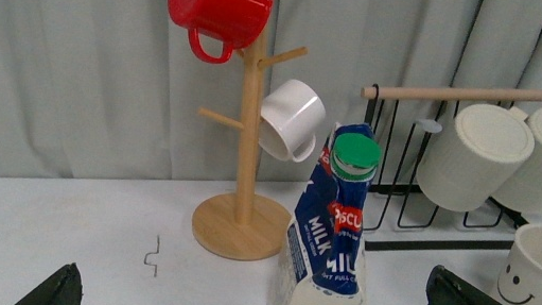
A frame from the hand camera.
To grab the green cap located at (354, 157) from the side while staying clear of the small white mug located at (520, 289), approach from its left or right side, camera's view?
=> Left
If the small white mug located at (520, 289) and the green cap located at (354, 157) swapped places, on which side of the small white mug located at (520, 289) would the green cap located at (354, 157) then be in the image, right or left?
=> Right
